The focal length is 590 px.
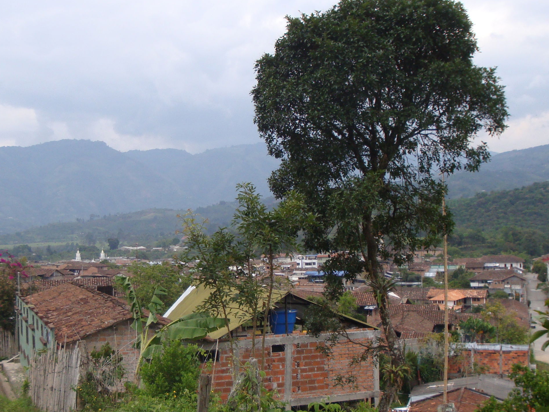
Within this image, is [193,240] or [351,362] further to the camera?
[351,362]

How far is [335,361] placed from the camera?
49.7 feet

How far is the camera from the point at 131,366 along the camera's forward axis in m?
14.0

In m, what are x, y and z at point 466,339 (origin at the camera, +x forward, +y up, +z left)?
(43.40, -9.47, -13.32)

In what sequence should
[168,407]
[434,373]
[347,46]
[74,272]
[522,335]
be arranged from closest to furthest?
[168,407]
[347,46]
[434,373]
[522,335]
[74,272]

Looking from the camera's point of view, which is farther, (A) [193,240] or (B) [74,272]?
(B) [74,272]

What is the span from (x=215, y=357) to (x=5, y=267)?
27.9 metres

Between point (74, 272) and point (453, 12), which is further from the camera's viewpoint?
point (74, 272)

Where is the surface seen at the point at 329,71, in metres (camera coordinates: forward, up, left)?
(12.17, 2.69, -1.05)

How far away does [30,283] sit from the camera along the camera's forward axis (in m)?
36.8

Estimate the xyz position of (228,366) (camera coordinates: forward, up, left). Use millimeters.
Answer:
(13479, -3715, 1080)

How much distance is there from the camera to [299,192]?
1078 cm

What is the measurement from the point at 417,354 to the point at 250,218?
28.2 m

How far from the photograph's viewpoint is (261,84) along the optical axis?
44.5ft

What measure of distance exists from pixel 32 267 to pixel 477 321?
47629mm

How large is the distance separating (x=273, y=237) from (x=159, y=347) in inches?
164

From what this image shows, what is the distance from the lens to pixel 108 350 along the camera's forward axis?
11.6 metres

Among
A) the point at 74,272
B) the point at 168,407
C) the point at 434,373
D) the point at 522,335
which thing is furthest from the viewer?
the point at 74,272

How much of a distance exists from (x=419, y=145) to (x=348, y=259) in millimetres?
2761

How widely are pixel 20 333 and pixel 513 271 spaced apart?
66.7 metres

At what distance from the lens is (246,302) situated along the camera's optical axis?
9467 mm

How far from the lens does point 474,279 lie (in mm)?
77316

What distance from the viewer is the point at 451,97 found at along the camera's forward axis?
1234cm
